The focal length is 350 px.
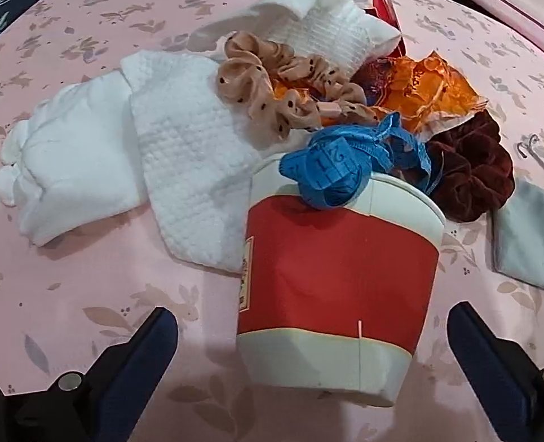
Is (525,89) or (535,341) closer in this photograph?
(535,341)

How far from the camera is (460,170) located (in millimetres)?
157

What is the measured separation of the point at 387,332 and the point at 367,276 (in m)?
0.020

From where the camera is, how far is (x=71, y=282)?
138 millimetres

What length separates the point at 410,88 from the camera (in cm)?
15.9

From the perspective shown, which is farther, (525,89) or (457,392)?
(525,89)

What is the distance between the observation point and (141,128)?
0.427ft

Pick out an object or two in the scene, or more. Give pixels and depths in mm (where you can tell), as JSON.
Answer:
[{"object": "pink floral table", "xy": [26, 348], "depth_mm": 120}, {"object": "blue measuring tape", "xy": [348, 162], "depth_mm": 101}, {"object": "maroon scrunchie", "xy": [471, 174], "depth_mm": 160}, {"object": "red-and-white paper cup", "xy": [337, 286], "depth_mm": 108}, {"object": "tan scrunchie", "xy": [274, 89]}, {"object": "orange wrapper", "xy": [427, 89], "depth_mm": 158}]

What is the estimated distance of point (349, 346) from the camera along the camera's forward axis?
0.096 meters

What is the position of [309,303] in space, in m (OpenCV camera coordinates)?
(0.011, 0.025, 0.104)

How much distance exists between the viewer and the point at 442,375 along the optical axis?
0.425ft

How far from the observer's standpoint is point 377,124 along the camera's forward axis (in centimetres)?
14.5

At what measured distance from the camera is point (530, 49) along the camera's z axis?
1.039 ft

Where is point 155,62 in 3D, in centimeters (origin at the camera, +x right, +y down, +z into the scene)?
(-5.6, -7.3, 14.5)

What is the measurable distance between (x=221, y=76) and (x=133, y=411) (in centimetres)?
12.5

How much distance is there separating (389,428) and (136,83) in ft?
0.611

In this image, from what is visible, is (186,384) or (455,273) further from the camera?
(455,273)

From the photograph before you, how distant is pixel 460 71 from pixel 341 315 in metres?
0.256
